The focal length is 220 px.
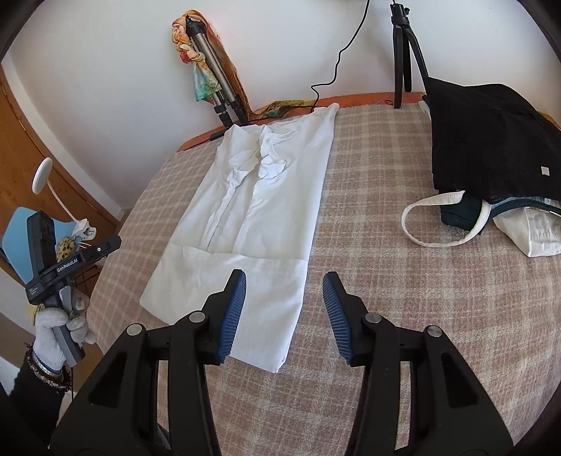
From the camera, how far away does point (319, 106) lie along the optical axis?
408mm

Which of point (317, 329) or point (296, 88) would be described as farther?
point (296, 88)

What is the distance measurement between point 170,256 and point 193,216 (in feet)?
0.234

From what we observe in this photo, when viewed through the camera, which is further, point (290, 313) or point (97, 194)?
point (97, 194)

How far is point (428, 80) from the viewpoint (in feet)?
0.618

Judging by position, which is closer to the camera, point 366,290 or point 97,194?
point 366,290

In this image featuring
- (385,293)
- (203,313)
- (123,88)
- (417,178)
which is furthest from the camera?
(123,88)

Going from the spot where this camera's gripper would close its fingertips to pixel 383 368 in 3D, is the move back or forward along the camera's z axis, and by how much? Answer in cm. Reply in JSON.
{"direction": "back", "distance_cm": 7.9}

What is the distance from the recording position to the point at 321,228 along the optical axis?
230 millimetres

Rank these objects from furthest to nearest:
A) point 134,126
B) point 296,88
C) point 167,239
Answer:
point 134,126, point 296,88, point 167,239

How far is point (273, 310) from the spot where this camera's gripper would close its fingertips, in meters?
0.061

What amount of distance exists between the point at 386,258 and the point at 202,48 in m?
0.504

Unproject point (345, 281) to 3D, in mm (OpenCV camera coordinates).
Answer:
(57, 54, 187)

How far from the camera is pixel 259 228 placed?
24.3cm

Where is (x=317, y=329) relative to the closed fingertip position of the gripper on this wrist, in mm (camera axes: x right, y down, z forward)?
(29, 56, 40)

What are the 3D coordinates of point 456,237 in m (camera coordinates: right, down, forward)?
(0.167, 0.015, 0.159)

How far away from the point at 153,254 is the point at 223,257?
17.6 centimetres

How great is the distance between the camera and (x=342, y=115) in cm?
34.8

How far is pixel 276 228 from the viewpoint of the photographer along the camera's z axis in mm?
233

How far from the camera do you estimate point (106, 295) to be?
0.318 metres

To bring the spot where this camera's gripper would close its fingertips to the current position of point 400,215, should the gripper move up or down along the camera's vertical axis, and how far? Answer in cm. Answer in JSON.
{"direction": "up", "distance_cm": 4.3}

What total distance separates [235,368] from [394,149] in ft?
1.057

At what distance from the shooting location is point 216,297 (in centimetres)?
9.1

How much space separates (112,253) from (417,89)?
783 millimetres

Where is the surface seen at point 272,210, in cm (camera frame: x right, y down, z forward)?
(-1.2, -1.4, 25.2)

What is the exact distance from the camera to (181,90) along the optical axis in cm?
48.8

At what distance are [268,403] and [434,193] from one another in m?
0.268
